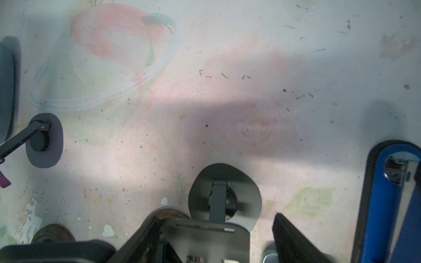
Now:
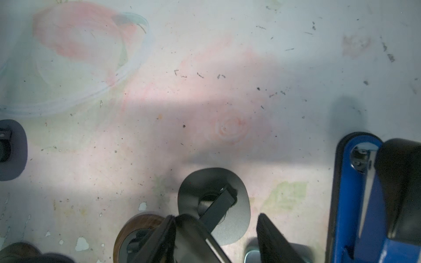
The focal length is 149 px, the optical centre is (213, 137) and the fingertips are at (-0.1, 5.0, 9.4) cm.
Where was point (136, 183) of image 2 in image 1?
[159, 178]
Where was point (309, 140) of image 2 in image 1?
[337, 145]
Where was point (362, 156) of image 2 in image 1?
[398, 166]
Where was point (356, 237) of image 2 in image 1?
[387, 252]
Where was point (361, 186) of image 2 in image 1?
[396, 198]
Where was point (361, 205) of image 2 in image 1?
[394, 219]
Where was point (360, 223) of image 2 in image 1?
[392, 237]
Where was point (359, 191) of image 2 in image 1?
[393, 203]
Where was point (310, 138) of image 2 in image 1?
[338, 144]
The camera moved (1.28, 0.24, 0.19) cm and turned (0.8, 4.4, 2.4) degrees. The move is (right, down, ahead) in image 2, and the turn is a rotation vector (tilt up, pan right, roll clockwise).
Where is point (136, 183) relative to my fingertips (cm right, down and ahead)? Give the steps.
Match in image 1: (159, 178)
Lens distortion: small
Corrected for the turn = (159, 178) rotated by (-0.8, -4.4, -2.4) degrees = (147, 184)
Disparity in x = 147 − 136 = 11 px
Pixels from centre = 147 − 213 = -66 px
Depth = (focal length × move right − pixels from centre × move ahead) / disparity = (149 × 1.28 − (-66) × 0.19) / 11 = (190.72 − (-12.54)) / 11 = 203.26 / 11 = 18.5 cm
Right of the camera ≈ -9.6 cm
Down from the camera ≈ 5.4 cm
From the fingertips = (right, down, depth) − fingertips = (-9.6, 5.4, 18.5) − (-0.1, 5.0, 9.4) = (-9.5, 0.4, 9.1) cm
Between the fingers? no
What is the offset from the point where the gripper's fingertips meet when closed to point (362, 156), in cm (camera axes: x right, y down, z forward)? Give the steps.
Match in image 1: (398, 166)
Lens distortion: small
Corrected for the turn = (398, 166) rotated by (-0.8, -4.4, -2.4) degrees = (373, 159)
Disparity in x = 373 − 362 = 11 px
Pixels from centre = 373 − 213 = 160 px
Depth = (focal length × move right − pixels from centre × move ahead) / disparity = (149 × 1.28 − 160 × 0.19) / 11 = (190.72 − 30.4) / 11 = 160.32 / 11 = 14.6 cm
Right of the camera ≈ 14.6 cm
Down from the camera ≈ 1.7 cm
From the fingertips = (right, down, depth) − fingertips = (14.6, 1.7, 14.6) − (-0.1, 5.0, 9.4) = (14.7, -3.3, 5.2) cm
Between the fingers? no
